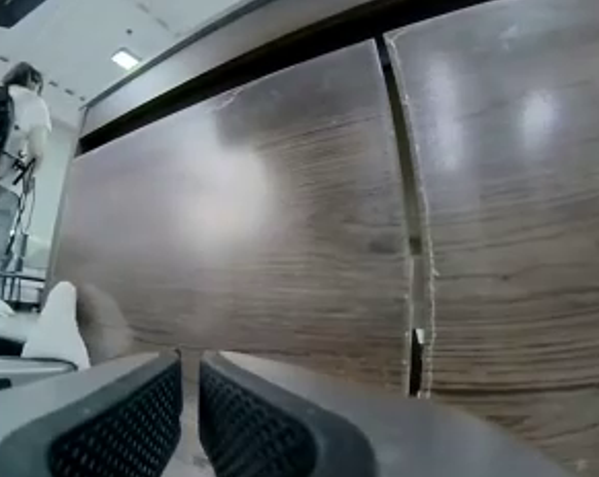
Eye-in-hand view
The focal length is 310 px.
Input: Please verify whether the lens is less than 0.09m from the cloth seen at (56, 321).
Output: No
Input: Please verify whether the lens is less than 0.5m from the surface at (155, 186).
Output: Yes
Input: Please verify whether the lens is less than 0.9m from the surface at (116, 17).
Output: No
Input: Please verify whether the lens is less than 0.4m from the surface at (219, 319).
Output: Yes
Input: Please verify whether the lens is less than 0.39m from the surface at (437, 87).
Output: Yes
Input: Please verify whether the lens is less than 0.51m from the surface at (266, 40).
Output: Yes
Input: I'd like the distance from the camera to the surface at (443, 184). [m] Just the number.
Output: 0.159
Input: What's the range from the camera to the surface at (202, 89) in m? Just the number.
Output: 0.257
